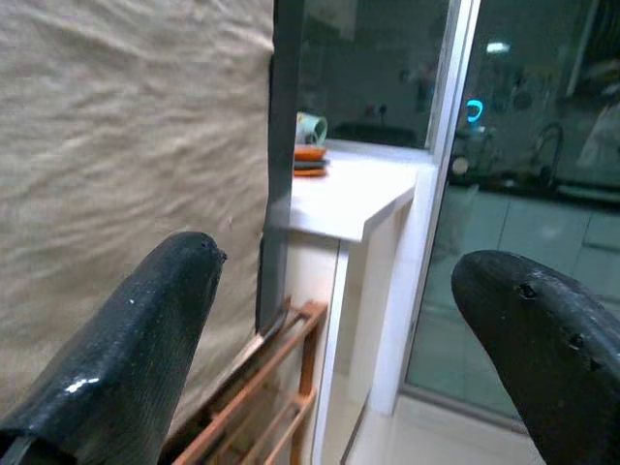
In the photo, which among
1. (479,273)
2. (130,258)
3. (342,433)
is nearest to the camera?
(479,273)

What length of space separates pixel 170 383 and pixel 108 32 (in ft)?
0.70

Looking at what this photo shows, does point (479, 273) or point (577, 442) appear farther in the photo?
point (479, 273)

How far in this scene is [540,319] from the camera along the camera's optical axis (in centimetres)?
7.0

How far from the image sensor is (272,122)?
0.41 metres

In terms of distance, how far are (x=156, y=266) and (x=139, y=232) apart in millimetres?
201

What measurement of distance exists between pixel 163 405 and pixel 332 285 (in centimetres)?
58.2

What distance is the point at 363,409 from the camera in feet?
3.88

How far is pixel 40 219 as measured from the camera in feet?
0.65

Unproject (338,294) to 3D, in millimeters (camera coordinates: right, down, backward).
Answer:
(51, 111, -646)

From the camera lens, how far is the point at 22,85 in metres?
0.18

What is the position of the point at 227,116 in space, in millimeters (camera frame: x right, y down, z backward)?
(-67, -92, -324)

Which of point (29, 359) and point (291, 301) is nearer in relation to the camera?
point (29, 359)

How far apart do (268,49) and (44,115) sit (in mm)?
231

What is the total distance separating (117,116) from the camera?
0.23 m

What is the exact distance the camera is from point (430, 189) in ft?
3.29

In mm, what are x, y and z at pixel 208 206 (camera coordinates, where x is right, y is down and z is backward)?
(-82, -17, -321)

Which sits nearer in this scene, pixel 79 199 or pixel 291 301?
pixel 79 199

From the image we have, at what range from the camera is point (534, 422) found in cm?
7.5

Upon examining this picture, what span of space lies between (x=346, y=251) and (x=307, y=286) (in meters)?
0.10

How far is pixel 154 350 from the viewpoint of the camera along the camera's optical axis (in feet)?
0.21

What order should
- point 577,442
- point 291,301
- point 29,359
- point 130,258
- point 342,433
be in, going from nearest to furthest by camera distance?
point 577,442, point 29,359, point 130,258, point 291,301, point 342,433

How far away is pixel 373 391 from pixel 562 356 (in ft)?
4.00
